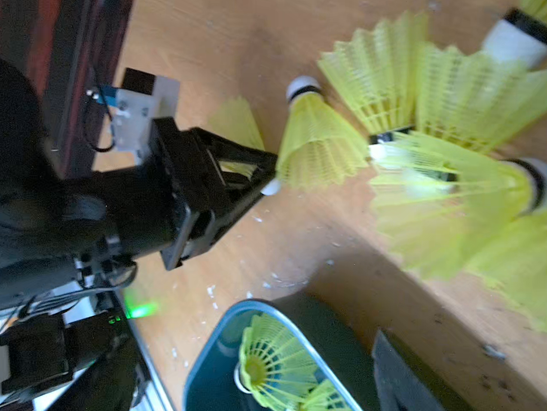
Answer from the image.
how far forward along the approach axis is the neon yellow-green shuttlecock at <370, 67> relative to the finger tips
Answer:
I'd say 109 mm.
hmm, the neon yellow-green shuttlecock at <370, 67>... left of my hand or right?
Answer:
Easy: right.
